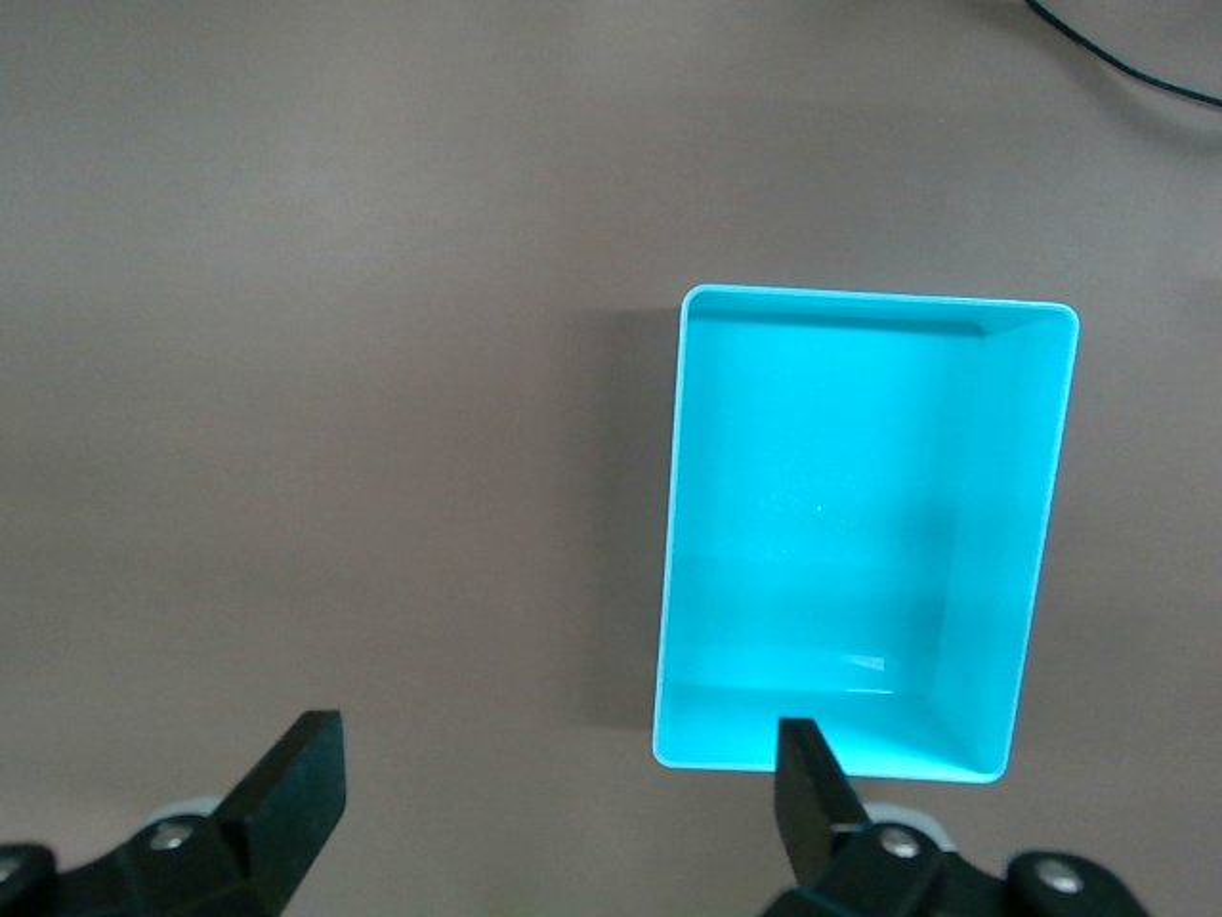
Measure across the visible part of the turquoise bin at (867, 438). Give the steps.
Real size ≈ 25.3 cm
Edges: (669, 522), (1040, 546)
Apparent size = √((1040 − 669)² + (546 − 522)²) = 372 px
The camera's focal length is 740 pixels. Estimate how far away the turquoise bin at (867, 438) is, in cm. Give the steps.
Depth = focal length × real size ÷ apparent size = 740 × 25.3 ÷ 372 = 50.3 cm
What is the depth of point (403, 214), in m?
0.53
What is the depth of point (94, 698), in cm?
60.7
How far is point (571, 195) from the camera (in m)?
0.53
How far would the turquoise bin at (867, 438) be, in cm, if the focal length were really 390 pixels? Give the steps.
Depth = focal length × real size ÷ apparent size = 390 × 25.3 ÷ 372 = 26.5 cm
